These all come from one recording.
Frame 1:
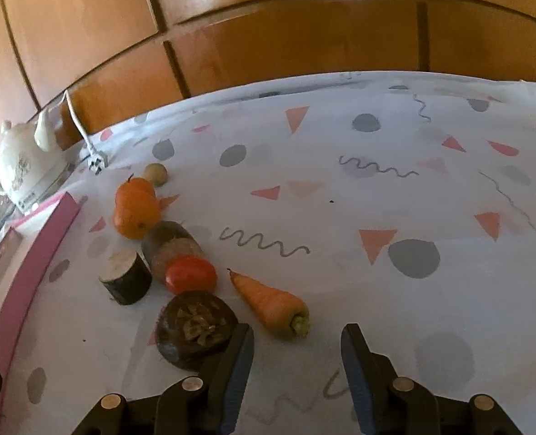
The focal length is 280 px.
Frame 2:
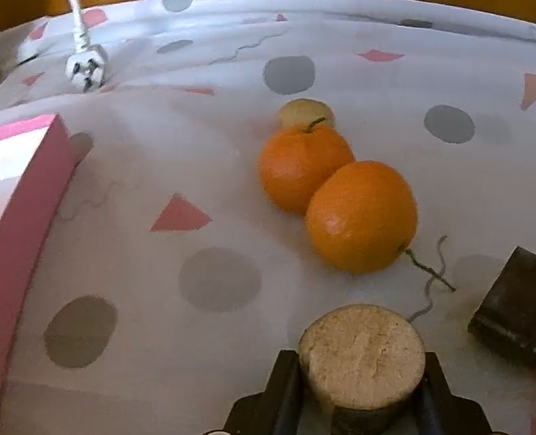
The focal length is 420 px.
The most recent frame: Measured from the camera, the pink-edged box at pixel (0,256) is 5.2 in away.
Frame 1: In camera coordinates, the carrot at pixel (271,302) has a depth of 5.0 in.
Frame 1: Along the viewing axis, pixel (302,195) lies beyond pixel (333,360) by 3.8 in.
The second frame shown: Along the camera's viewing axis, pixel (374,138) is 8.4 in out.
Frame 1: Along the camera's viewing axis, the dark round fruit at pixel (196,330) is 4.7 in out.
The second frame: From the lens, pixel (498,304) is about 4.2 in away.
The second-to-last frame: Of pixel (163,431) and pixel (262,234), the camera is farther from pixel (262,234).
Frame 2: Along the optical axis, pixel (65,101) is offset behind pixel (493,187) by 2.0 in.
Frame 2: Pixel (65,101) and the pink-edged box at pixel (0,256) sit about 5.4 in from each other.
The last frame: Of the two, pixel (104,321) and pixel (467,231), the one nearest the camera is pixel (104,321).
